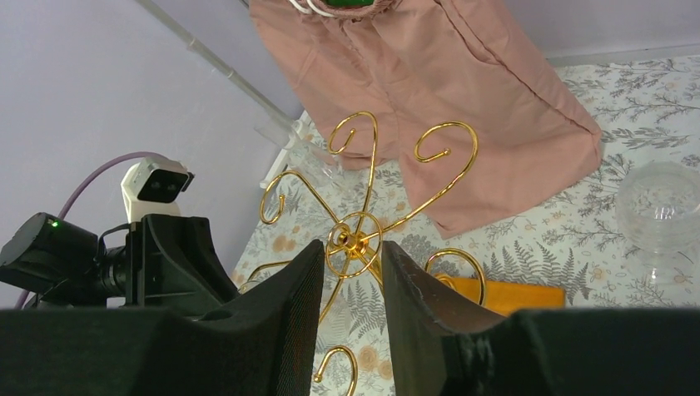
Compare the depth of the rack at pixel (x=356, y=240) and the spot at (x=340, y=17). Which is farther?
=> the spot at (x=340, y=17)
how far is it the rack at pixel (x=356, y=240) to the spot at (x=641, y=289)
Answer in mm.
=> 377 mm
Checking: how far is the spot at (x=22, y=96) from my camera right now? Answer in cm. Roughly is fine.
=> 62 cm
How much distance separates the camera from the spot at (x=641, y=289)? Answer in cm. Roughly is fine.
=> 42 cm
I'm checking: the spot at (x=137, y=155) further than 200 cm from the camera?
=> no
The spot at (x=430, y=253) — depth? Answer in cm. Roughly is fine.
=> 61 cm
